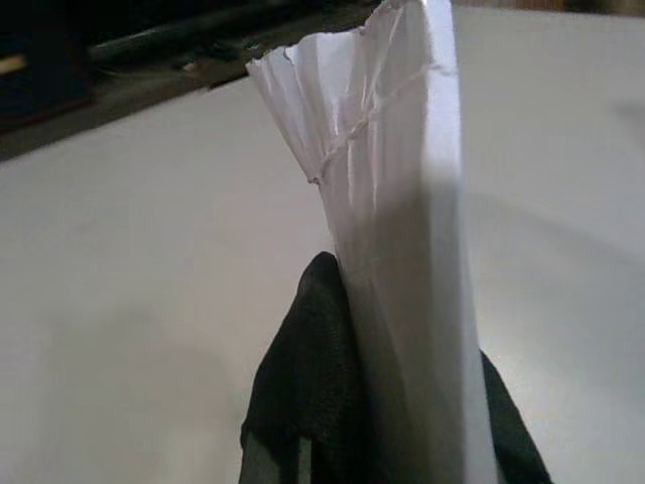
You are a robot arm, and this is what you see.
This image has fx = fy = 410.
Check whether the spot at pixel x=387, y=63 lies at a greater depth than the spot at pixel x=323, y=172. Answer yes or no. No.
Check whether the spot at pixel x=392, y=34 lies at a greater depth than the spot at pixel x=147, y=73. Answer yes or no. No.
Check whether the spot at pixel x=320, y=125 lies at a greater depth than the spot at pixel x=560, y=389. Answer yes or no. No.
